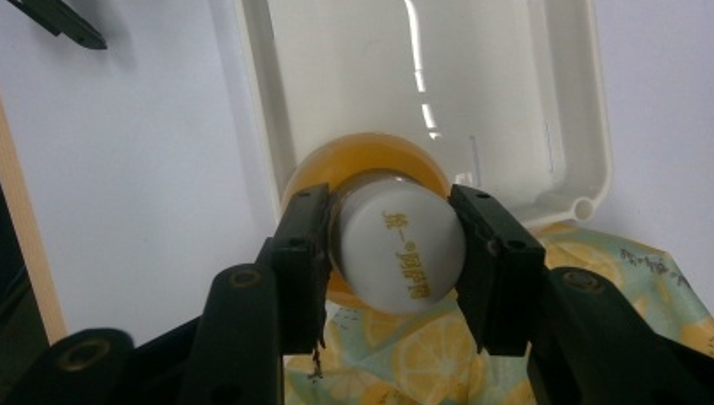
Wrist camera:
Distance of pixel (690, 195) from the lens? Somewhere near 11.4 inches.
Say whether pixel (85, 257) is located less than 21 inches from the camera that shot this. yep
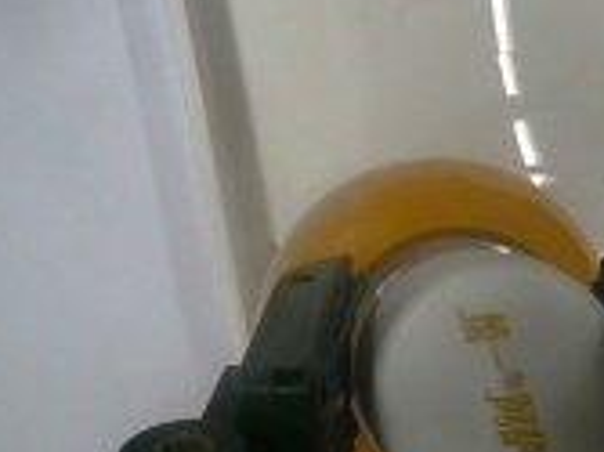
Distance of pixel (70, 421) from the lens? Somewhere near 10.3 inches.
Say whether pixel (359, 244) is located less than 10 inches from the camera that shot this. yep
